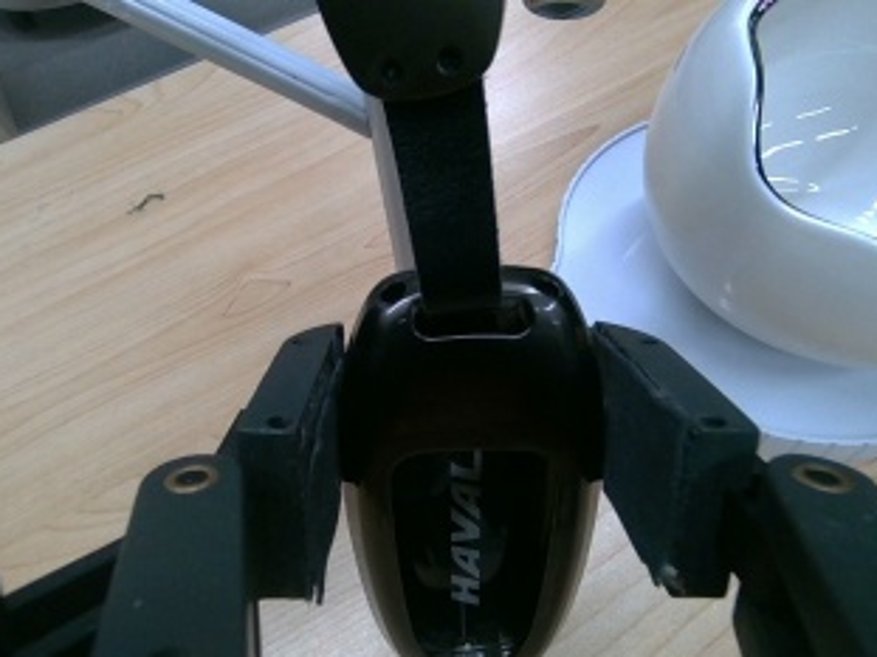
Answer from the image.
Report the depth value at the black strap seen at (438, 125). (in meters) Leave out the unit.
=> 0.076
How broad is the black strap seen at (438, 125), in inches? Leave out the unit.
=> 0.5
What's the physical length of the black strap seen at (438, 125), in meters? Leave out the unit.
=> 0.030
